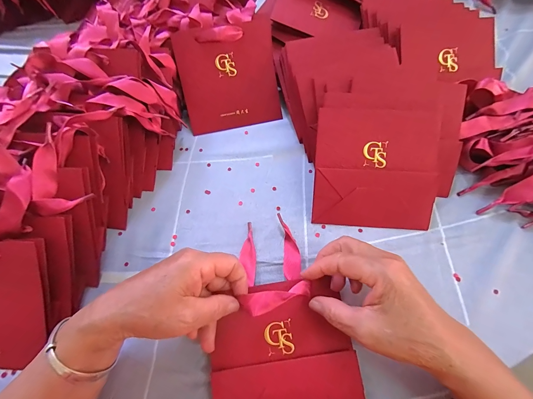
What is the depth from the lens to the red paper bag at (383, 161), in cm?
29.8
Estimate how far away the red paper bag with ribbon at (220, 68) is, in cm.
37.0
